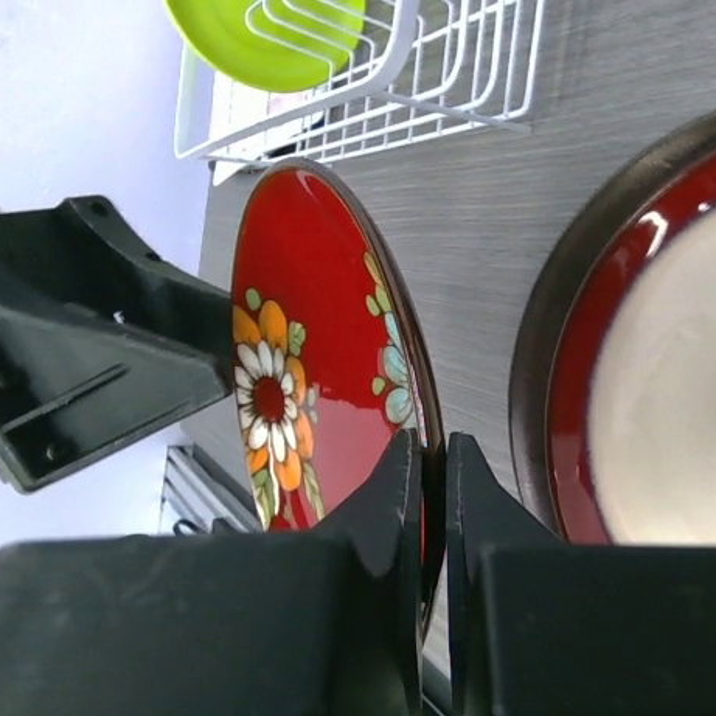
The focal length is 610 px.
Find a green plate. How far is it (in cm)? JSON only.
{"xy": [247, 53], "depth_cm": 44.6}
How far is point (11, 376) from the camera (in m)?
0.210
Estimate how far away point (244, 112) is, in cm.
61.0
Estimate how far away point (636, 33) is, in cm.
28.7
